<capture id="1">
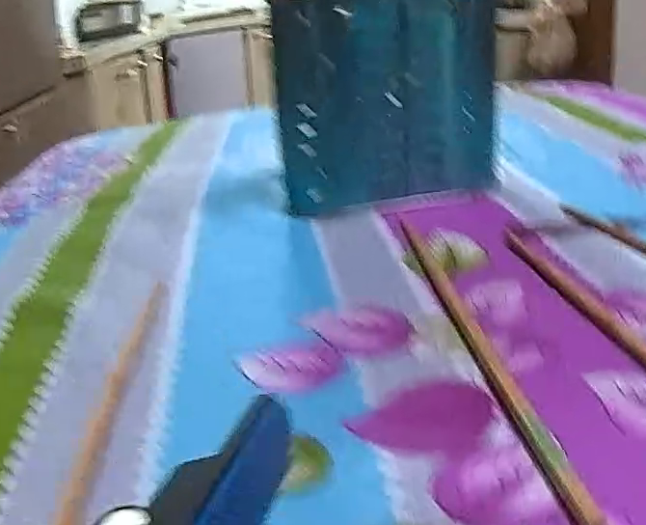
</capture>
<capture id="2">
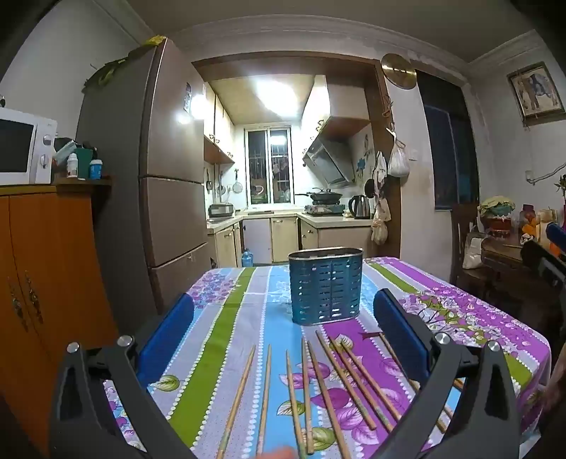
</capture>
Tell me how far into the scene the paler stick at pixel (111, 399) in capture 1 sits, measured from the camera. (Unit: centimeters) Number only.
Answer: 22.5
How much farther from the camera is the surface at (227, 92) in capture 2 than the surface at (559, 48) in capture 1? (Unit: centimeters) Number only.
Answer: 75.2
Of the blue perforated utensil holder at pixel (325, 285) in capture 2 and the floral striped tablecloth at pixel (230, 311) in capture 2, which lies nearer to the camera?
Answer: blue perforated utensil holder
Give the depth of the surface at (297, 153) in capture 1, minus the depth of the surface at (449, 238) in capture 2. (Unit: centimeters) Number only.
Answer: -110.6
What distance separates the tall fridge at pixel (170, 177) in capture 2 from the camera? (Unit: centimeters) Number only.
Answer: 83.5
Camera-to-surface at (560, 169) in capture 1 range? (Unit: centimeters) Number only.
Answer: 41.2
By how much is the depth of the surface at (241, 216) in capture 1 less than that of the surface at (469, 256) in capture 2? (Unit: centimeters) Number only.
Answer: 91.4
